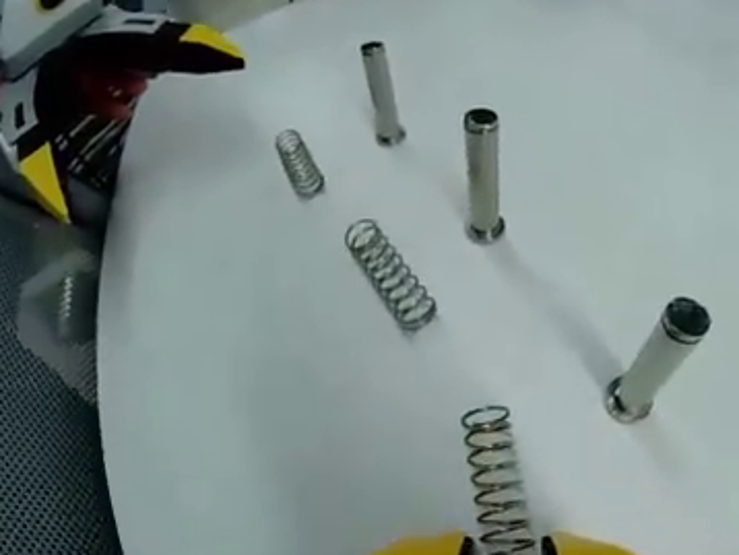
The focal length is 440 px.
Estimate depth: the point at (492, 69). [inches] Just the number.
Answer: 10.6
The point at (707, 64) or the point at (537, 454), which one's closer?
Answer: point at (537, 454)
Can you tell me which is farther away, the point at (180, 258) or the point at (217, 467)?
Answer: point at (180, 258)
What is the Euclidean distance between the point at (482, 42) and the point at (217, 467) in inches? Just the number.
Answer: 12.9
